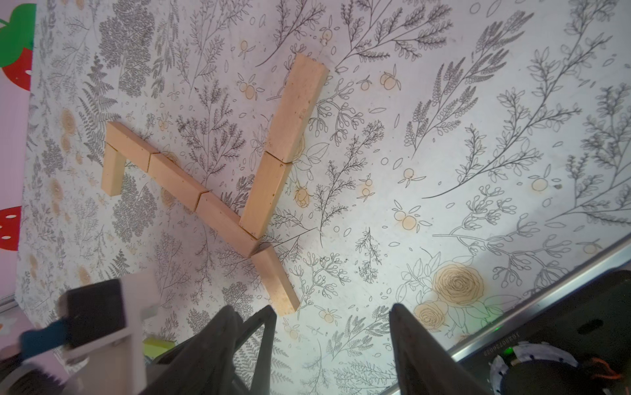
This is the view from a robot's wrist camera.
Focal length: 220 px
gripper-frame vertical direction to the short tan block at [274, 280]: down
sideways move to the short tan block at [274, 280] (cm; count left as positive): 4
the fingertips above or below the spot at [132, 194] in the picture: below
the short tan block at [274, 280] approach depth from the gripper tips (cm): 13
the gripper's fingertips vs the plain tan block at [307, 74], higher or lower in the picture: lower
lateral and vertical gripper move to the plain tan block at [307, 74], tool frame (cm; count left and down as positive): (1, -9)
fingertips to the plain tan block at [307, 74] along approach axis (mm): 159
